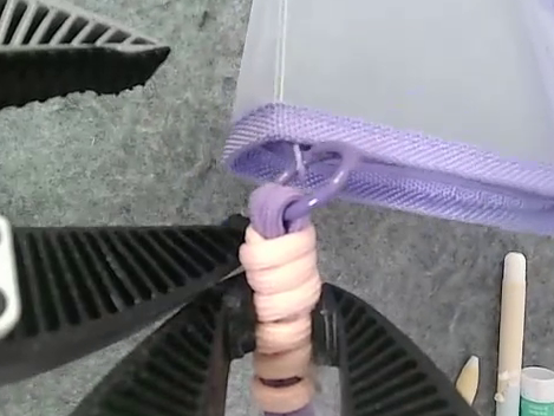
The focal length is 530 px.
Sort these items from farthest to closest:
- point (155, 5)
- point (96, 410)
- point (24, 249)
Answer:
point (155, 5), point (24, 249), point (96, 410)

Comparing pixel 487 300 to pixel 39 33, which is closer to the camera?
pixel 39 33

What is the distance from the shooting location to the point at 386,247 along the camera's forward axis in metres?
0.28

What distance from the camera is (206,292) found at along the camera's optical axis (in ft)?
0.41

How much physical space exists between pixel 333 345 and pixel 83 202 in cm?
18.7

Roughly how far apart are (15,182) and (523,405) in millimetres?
285

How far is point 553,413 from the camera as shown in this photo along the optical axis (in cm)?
27.4

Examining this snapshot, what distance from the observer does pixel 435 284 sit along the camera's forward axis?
282mm

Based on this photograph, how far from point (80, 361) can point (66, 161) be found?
99mm

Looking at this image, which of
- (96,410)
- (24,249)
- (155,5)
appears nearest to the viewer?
(96,410)

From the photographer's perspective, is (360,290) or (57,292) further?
(360,290)

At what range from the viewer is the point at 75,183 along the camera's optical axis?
267 mm

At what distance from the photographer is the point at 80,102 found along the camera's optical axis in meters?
0.27

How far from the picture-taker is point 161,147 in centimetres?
26.9

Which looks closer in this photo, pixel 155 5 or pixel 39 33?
pixel 39 33

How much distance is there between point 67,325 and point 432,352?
0.23 meters

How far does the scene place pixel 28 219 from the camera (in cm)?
26.7

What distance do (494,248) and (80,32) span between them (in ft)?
0.76

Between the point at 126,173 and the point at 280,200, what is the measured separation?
167 millimetres

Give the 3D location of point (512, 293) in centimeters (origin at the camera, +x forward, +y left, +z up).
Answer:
(27.8, -12.6, -4.6)

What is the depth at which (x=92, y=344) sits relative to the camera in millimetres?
107

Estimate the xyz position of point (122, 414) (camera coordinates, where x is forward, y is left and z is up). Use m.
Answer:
(0.089, 0.025, -0.033)

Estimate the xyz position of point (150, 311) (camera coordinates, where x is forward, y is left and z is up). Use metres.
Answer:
(0.115, 0.026, -0.022)
